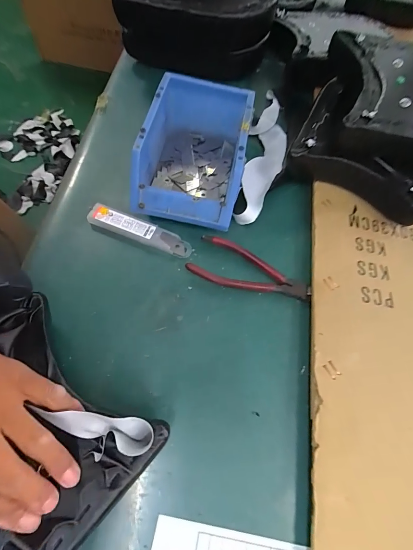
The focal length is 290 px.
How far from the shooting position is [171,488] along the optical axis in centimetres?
24.9

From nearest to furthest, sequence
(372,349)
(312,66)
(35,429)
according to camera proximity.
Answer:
(35,429)
(372,349)
(312,66)

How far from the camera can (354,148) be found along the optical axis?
0.338 meters

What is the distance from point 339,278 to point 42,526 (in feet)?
1.121

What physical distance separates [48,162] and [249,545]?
146.7cm

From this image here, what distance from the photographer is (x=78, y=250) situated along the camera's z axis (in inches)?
13.40

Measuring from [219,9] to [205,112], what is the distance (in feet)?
0.448

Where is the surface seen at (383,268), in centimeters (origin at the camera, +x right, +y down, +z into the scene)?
(21.3, -0.8, 34.4)

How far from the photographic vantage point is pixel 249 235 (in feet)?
1.213

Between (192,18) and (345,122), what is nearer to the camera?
(345,122)

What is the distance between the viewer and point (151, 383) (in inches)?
11.07

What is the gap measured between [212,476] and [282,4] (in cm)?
72.5

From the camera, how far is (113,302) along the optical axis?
318 millimetres

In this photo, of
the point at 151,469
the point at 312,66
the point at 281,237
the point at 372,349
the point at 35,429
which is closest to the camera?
the point at 35,429

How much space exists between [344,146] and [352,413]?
0.292 m

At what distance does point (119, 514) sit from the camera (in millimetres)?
236

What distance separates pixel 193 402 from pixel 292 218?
0.252 meters

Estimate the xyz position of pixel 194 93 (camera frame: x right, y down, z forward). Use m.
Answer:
(-0.016, -0.236, 0.373)

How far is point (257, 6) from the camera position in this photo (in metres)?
0.395

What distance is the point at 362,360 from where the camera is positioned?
0.293 meters

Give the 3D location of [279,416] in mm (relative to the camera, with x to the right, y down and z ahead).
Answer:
(70, 137, 277)

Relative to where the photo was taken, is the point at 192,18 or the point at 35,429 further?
the point at 192,18

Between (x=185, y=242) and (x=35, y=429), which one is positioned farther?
(x=185, y=242)
